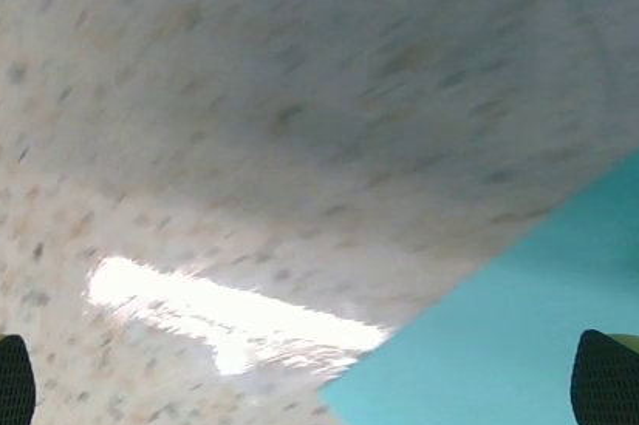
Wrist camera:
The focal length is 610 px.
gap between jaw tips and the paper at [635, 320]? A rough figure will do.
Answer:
The paper at [635, 320] is 7 centimeters away.
